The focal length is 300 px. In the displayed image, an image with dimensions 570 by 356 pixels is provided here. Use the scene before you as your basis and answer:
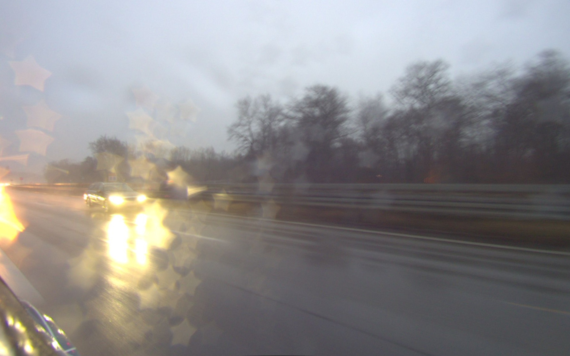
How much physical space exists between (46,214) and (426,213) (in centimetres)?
1748

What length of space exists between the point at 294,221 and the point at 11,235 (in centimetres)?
874

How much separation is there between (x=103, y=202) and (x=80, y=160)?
15.2m

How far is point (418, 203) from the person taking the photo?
8.91 metres

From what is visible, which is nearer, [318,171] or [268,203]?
[268,203]

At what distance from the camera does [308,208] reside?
11.8 m

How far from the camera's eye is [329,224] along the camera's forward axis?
1022 cm

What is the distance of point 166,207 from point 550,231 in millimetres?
17182

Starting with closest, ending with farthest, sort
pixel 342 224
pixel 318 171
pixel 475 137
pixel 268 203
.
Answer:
1. pixel 342 224
2. pixel 268 203
3. pixel 475 137
4. pixel 318 171

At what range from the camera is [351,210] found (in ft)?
32.4

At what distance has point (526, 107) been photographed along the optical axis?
2845cm

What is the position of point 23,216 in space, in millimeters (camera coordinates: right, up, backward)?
(-12172, -1823, -14004)

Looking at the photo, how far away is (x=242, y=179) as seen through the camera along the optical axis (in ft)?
236

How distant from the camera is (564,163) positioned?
26.5 meters

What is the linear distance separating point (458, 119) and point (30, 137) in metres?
34.2

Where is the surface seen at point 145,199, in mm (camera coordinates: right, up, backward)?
(-9522, -1567, -20917)

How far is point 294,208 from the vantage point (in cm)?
1192

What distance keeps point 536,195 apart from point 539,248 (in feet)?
4.30

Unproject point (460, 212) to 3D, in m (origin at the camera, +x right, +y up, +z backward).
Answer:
(4.98, -0.96, -8.21)

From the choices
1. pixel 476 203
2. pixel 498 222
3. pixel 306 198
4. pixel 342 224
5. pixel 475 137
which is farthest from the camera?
pixel 475 137

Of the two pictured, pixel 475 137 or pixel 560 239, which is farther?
pixel 475 137

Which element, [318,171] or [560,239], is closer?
[560,239]

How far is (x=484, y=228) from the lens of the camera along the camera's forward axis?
7.40 metres
